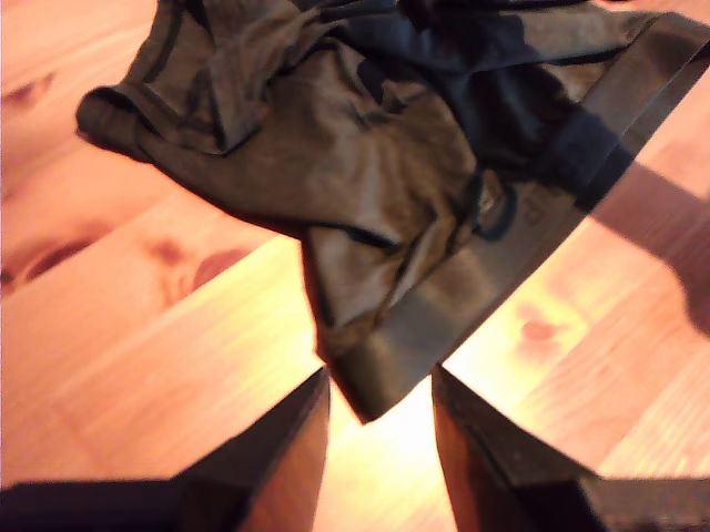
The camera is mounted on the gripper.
Taking depth into account, what's the distance between the spot at x=407, y=473 and the spot at x=590, y=205? Use centimeters.
18.2
What's the 3D distance the spot at x=303, y=339 to the spot at x=392, y=113? Use centimeters.
13.3
The spot at x=392, y=113: less than 60 cm from camera?
Yes.
what is distance between the spot at x=203, y=246 and the spot at x=416, y=193
Use centimeters.
11.4
Which has more distance from the camera: the spot at x=590, y=205 or the spot at x=203, y=246?
spot at x=590, y=205
The spot at x=416, y=193 or the spot at x=557, y=478: which one is farther away from the camera?
spot at x=416, y=193
Less than 10 cm from the camera: is that where the spot at x=303, y=339 is?
No.
Camera-to-spot at x=407, y=473 range? Use centimeters.
22.9
